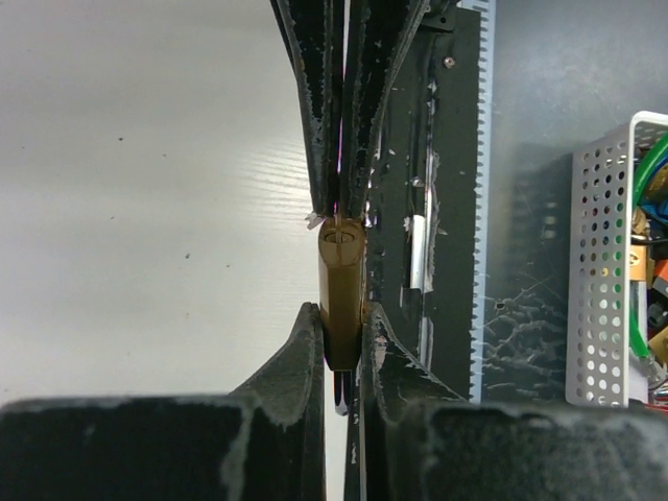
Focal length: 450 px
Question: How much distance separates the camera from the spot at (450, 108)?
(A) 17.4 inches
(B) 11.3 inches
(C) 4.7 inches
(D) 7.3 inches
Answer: (A)

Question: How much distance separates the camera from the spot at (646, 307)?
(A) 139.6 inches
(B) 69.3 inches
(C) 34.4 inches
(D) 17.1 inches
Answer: (D)

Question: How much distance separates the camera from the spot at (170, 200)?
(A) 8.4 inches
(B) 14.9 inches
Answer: (B)

